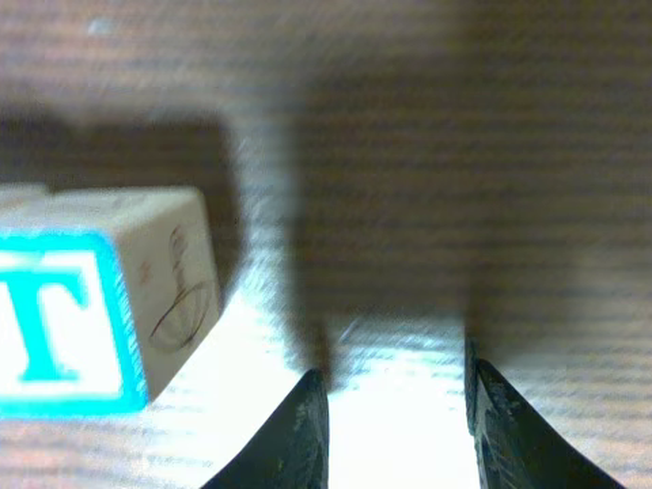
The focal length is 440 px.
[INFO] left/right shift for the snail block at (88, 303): 0.042 m to the left.
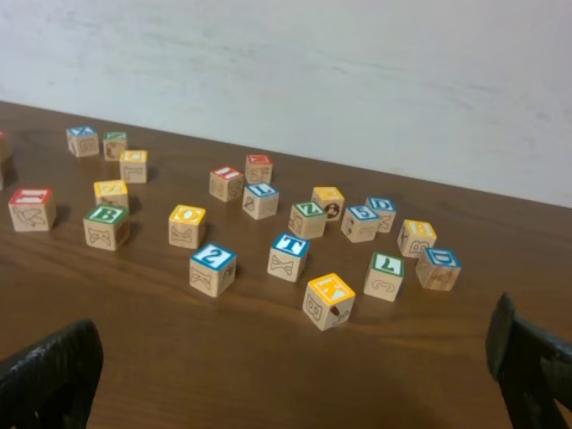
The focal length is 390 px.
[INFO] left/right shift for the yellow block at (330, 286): 0.031 m to the right.
